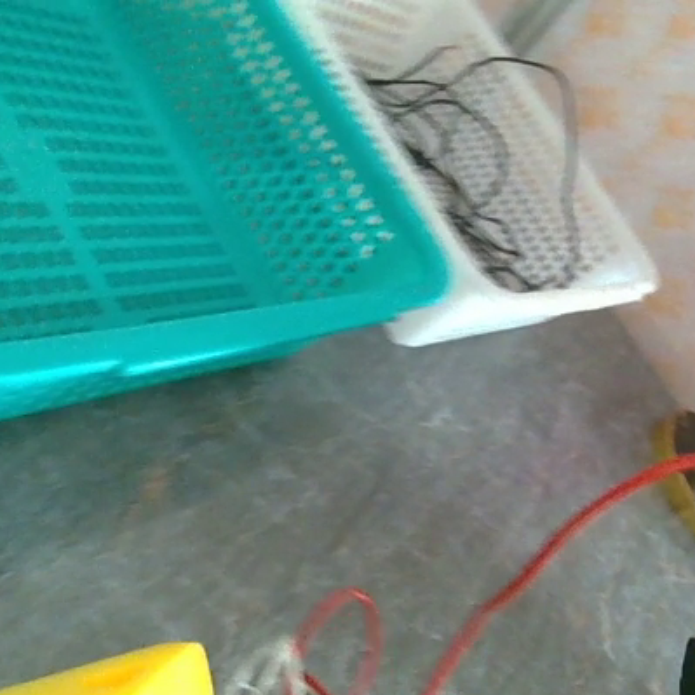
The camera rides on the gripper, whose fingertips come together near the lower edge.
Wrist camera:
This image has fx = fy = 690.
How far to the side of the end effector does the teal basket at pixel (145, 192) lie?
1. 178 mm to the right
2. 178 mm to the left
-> 2
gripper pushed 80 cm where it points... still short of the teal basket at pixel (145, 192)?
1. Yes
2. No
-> 2
